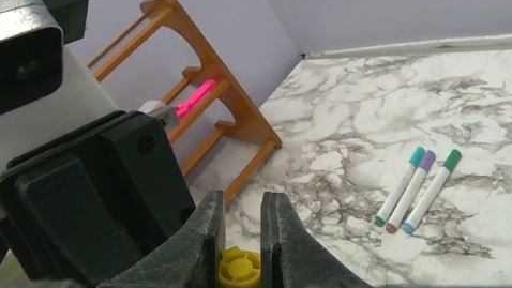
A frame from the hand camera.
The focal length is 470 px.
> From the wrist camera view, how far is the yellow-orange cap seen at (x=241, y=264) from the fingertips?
Approx. 38 millimetres.
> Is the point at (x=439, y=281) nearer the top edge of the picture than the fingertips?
No.
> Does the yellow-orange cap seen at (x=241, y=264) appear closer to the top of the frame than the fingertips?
No.
